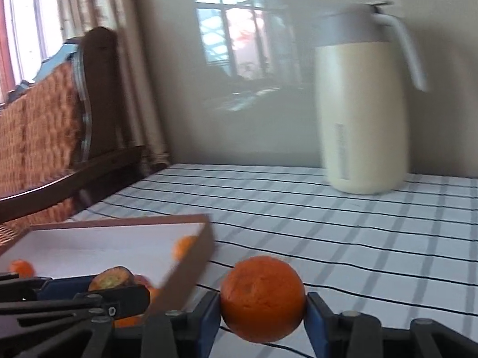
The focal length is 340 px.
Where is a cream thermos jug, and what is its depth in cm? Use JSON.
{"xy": [359, 83], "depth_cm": 40.6}
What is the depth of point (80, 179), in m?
0.657
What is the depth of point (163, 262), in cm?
37.9
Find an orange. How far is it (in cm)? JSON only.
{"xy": [261, 292], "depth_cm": 13.4}
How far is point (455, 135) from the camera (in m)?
0.477
